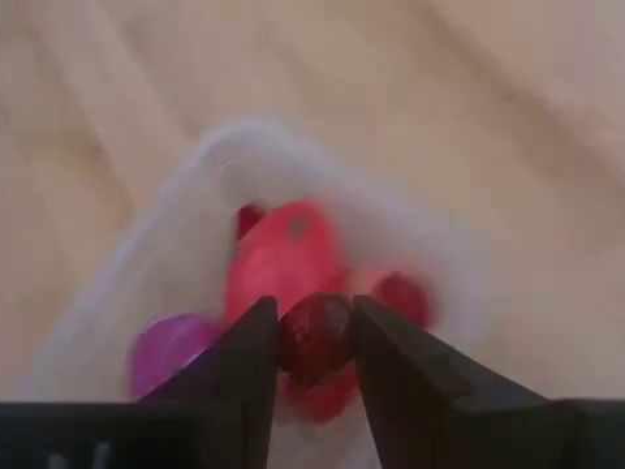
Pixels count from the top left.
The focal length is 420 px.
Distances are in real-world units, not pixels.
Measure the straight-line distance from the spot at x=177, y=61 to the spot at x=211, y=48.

I get 0.021 meters.

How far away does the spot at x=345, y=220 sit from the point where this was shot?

Around 0.197 meters.

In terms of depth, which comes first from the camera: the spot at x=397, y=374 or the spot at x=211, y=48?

The spot at x=397, y=374 is nearer.

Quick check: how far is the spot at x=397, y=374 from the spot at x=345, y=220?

roughly 0.125 meters

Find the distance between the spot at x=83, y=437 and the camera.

The spot at x=83, y=437 sits about 0.033 meters away.

